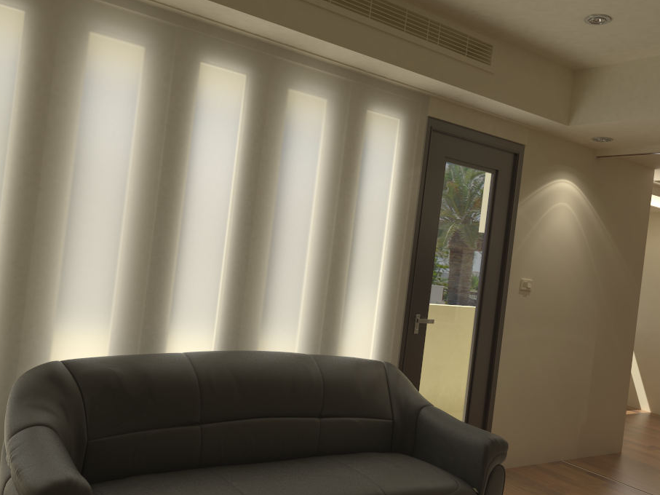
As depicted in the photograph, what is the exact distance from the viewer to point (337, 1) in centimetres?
372

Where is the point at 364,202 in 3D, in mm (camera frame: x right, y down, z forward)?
(212, -277, 4001)

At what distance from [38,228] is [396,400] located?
83.1 inches

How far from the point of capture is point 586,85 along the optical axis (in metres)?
4.55

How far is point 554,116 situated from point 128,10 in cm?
294

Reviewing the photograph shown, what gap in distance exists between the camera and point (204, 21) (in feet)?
11.0

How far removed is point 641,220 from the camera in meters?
5.79

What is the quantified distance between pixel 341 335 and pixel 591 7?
2.35 meters

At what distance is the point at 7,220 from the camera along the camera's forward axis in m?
2.89

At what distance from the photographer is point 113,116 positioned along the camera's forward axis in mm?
3124

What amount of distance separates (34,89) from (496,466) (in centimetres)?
289

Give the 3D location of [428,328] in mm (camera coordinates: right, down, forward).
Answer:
(682, 564, 4468)

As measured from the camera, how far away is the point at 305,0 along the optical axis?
335cm

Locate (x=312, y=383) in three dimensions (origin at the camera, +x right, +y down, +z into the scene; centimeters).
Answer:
(-9, 71, 338)

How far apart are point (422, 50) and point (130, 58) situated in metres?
1.68

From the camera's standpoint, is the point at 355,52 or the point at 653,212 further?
the point at 653,212

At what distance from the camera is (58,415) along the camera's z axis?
267cm

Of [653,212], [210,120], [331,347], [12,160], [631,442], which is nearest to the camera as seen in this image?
[12,160]

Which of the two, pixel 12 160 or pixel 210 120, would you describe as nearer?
pixel 12 160

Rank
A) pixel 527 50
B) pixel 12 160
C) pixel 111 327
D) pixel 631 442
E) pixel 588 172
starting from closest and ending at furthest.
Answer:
1. pixel 12 160
2. pixel 111 327
3. pixel 527 50
4. pixel 588 172
5. pixel 631 442

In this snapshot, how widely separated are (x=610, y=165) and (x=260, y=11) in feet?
11.8

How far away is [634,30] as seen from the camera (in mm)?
3796

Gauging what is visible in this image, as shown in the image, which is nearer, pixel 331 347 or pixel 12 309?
pixel 12 309
